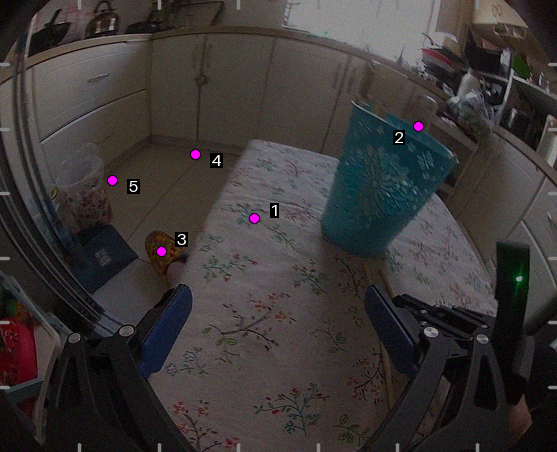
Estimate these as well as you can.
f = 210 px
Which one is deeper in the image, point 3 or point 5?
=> Point 5.
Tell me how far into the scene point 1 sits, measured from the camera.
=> ~10.4 inches.
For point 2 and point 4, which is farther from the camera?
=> Point 4.
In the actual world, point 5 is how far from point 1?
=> ~44.3 inches.
